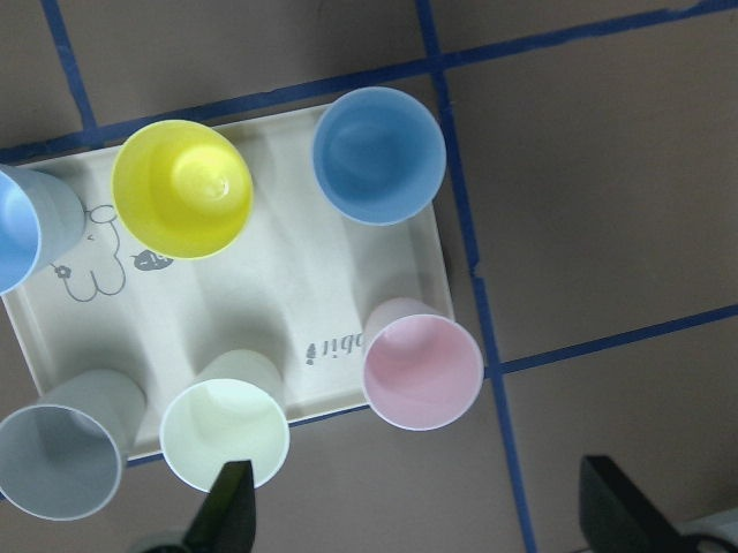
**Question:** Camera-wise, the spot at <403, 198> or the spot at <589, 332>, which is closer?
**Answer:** the spot at <403, 198>

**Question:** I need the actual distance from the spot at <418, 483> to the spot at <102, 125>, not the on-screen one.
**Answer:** about 14.2 inches

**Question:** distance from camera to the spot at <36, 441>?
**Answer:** about 13.6 inches

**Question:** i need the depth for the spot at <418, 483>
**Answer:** about 17.5 inches

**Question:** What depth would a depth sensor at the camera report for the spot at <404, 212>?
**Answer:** about 12.4 inches

